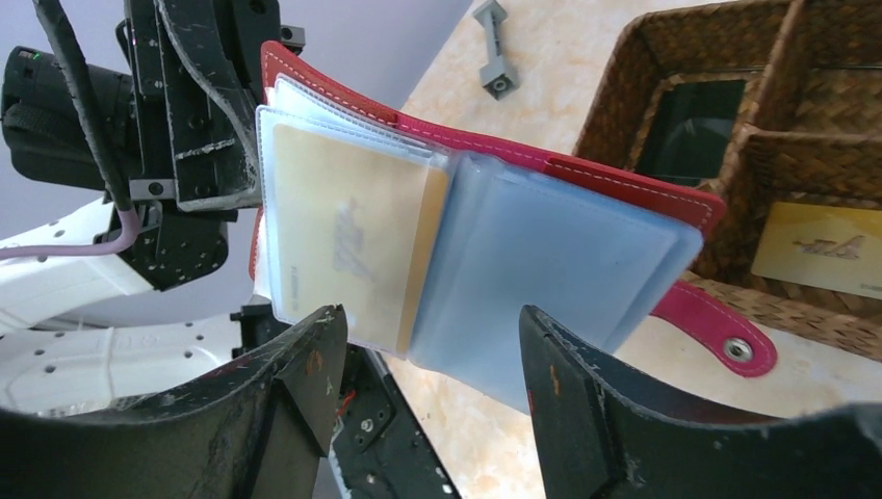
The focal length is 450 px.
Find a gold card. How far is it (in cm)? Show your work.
Position in the image: (819, 250)
Edge pixels: (816, 286), (829, 207)
Span in pixels = √((829 - 816)² + (286 - 207)²) = 80 px
Actual span ≈ 5.3 cm
Distance = focal length × actual span / span in pixels = 450 × 5.3 / 80 = 29.8 cm
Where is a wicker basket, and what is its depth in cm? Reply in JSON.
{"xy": [798, 46], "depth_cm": 28.6}
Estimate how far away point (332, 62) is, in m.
0.643
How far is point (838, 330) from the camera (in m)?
0.227
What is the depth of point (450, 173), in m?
0.131
